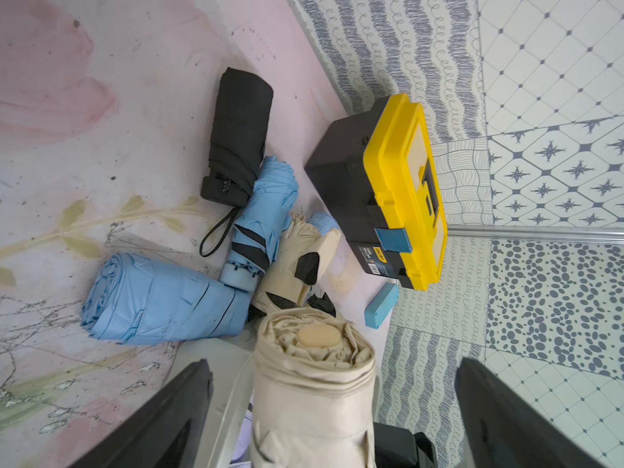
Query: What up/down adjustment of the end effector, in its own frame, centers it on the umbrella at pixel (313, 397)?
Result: 2.8 centimeters down
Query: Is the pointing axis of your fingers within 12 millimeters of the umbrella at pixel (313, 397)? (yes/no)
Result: no
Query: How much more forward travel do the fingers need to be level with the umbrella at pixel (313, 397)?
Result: around 1.0 centimeters
